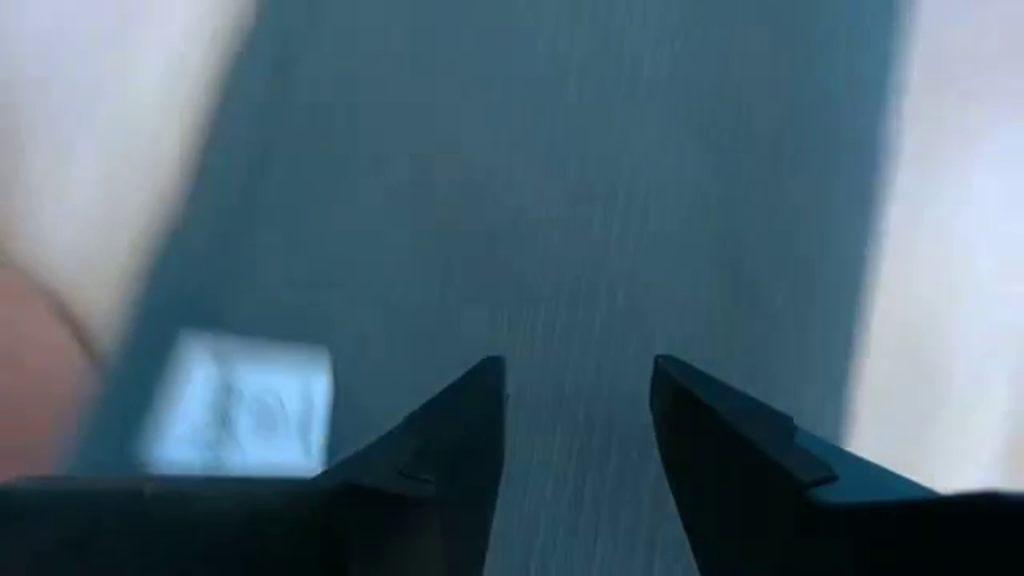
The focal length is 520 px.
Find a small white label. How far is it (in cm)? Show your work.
Location: (240, 415)
Opposite edges: (155, 400), (330, 417)
Size in the image = sqrt((330 - 155)**2 + (417 - 400)**2) = 176 px
True size ~ 4.4 cm
Distance = focal length * true size / size in the image = 520 * 4.4 / 176 = 13.0 cm
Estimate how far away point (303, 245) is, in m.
0.137
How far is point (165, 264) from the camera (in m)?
0.133
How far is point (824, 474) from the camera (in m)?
0.059
